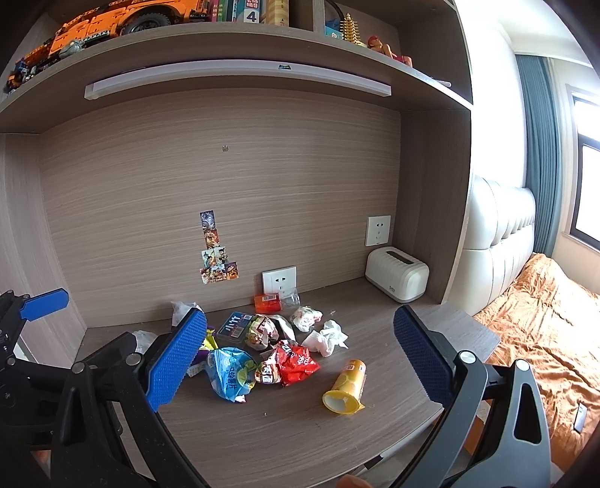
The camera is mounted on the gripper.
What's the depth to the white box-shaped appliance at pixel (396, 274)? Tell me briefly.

0.541m from the camera.

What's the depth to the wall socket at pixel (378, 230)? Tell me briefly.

0.634m from the camera.

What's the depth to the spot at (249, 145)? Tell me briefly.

0.424m from the camera.

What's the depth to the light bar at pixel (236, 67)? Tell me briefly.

0.230m from the camera.

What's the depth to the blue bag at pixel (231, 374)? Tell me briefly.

0.298m from the camera.

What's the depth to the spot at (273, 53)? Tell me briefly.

0.221m from the camera.

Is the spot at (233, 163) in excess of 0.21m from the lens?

Yes.

